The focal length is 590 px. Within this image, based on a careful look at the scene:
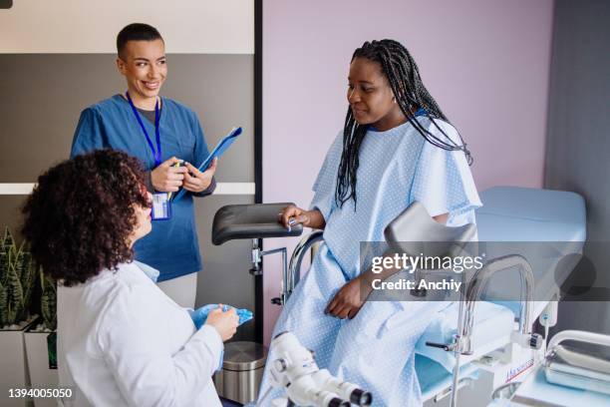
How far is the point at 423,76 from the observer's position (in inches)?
107

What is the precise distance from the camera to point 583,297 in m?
2.33

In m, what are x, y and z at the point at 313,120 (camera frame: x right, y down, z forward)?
(0.04, -0.39, 2.77)

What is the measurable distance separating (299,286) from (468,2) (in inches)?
66.4

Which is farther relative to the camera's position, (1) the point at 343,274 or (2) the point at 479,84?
(2) the point at 479,84

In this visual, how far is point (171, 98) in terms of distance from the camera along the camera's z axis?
2.73m

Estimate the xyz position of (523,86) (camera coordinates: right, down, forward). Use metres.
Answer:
(1.00, -0.54, 2.70)

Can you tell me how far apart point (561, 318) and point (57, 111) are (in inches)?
96.7

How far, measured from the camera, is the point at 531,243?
2115 millimetres

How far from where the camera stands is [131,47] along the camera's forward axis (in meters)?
2.23

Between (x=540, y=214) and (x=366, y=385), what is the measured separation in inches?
46.5

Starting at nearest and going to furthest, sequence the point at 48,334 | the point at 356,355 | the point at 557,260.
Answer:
1. the point at 356,355
2. the point at 557,260
3. the point at 48,334

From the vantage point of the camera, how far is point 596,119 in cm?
224

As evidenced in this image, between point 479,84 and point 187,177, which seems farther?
point 479,84

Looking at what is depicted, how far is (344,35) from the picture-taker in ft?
8.91

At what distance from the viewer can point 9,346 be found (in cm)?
251

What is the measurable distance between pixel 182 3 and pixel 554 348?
2.13 meters

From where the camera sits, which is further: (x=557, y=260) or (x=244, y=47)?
(x=244, y=47)

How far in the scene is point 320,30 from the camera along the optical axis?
2.72 metres

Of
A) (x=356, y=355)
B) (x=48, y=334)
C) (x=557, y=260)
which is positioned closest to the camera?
(x=356, y=355)

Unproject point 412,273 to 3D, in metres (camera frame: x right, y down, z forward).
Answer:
(0.30, 0.19, 1.63)

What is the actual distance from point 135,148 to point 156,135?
0.10 m

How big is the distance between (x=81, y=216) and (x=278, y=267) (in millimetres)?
1825
